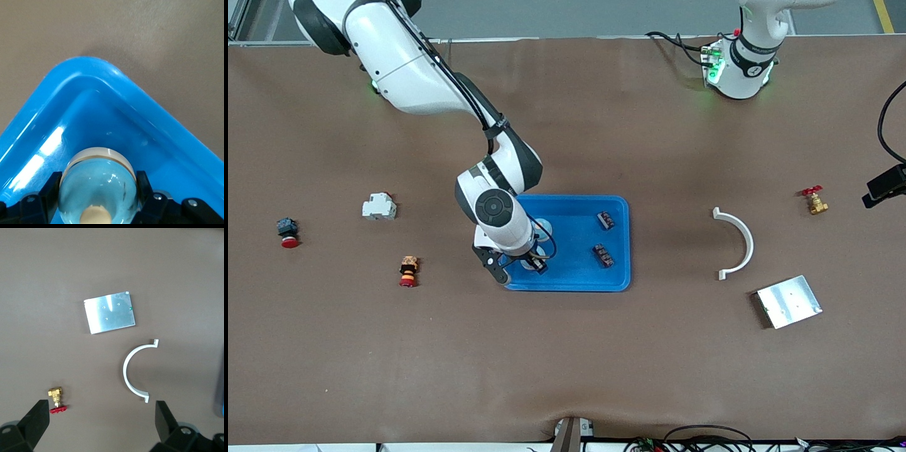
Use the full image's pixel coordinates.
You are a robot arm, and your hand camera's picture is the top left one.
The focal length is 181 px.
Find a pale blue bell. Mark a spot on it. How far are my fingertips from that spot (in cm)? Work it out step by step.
Where the fingertips would meet: pixel (98, 178), depth: about 16.4 cm
Pale blue bell: pixel (97, 180), depth: about 11.6 cm
Ahead = object depth - fingertip depth = 11.6 - 16.4 = -4.8 cm
Right of the fingertips: about 0.3 cm
Down from the fingertips: about -1.7 cm
Straight-line distance = sqrt(ahead^2 + right^2 + down^2) = sqrt((-4.8)^2 + 0.3^2 + (-1.7)^2) = 5.1 cm
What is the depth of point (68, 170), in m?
0.130
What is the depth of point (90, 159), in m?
0.129
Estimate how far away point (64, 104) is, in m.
0.150
